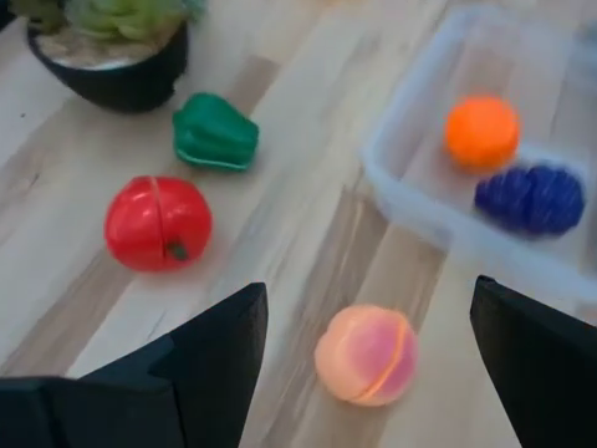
(1) Please report the distance between the lens and the spot at pixel 149,401. Answer in cm.
Solution: Depth: 5.3 centimeters.
(2) Please report the distance between the lens and the spot at pixel 223,306. Answer in cm.
Solution: Depth: 9.0 centimeters.
(3) Please report the distance between the lens and the spot at pixel 527,283. Answer in cm.
Solution: Depth: 25.2 centimeters.
